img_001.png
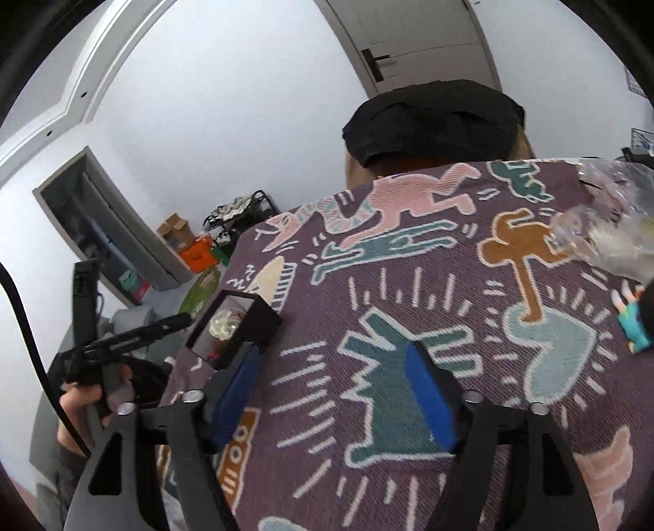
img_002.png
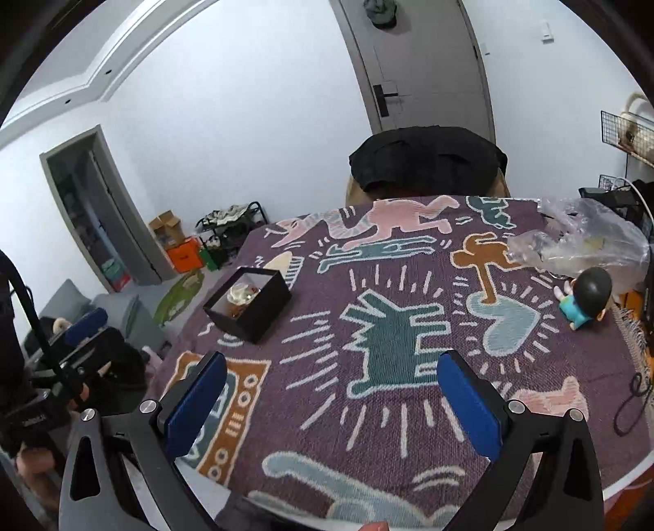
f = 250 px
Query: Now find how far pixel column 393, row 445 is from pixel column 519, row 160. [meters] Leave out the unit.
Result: 1.612
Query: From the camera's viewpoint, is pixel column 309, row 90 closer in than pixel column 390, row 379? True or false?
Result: false
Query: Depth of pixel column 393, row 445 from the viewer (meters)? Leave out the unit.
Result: 0.211
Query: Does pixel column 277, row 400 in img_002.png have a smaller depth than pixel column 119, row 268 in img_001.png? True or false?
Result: true
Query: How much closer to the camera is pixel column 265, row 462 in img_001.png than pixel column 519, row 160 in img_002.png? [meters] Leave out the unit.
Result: 0.833
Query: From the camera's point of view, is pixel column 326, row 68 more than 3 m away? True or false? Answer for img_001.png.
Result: false
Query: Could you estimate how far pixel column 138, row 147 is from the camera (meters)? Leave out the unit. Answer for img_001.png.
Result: 1.581
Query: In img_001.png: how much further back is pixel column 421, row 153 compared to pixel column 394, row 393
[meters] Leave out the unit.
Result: 0.326
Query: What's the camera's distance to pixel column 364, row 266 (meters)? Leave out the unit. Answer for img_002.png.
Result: 0.455
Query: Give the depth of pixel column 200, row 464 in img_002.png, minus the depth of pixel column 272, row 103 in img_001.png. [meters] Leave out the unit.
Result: -1.126
